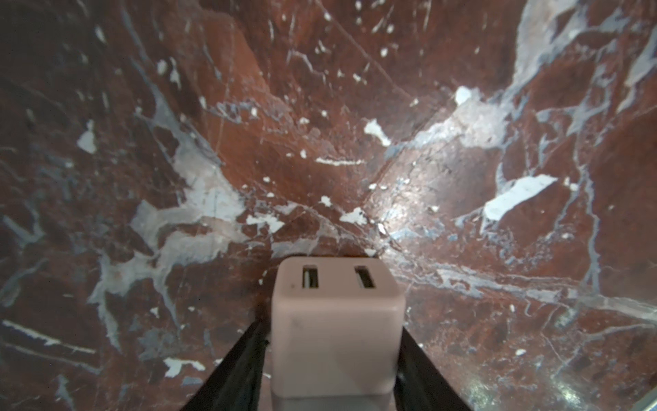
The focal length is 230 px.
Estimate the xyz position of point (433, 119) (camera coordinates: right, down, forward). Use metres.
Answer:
(0.035, -0.026, 0.076)

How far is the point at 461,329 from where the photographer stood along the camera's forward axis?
0.345 ft

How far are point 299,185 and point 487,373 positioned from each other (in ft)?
0.423

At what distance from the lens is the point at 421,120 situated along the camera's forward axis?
76 mm

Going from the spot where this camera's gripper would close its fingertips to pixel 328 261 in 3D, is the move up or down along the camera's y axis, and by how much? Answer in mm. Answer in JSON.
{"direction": "up", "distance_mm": 32}

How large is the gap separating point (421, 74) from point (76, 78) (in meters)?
0.101

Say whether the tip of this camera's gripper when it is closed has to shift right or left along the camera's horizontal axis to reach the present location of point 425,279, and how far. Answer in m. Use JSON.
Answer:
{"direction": "right", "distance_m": 0.041}

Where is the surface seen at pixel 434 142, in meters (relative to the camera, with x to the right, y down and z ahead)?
(0.036, -0.020, 0.078)

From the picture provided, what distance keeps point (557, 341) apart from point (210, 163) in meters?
0.171

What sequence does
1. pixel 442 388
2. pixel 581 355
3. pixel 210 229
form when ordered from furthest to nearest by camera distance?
pixel 581 355 → pixel 210 229 → pixel 442 388

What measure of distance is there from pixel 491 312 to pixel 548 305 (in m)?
0.026

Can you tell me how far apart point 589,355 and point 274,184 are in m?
0.174

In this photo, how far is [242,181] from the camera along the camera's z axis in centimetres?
7.8

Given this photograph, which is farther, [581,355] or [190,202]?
[581,355]

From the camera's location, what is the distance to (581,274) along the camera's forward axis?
0.330 feet

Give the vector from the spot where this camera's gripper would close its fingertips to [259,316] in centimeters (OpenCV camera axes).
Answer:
(-2.7, -0.8, 0.1)

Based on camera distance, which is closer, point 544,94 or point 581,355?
point 544,94

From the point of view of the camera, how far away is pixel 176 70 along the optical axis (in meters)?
0.067

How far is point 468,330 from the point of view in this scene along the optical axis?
0.346 feet

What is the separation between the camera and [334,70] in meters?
0.069

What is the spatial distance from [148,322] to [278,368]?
62 millimetres

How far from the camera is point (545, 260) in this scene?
3.81 inches

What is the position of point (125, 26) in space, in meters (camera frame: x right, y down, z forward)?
(-0.055, -0.045, 0.063)

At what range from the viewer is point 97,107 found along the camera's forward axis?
6.8 cm

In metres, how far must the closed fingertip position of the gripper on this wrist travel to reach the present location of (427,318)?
0.046

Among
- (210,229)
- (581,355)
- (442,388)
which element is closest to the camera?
(442,388)
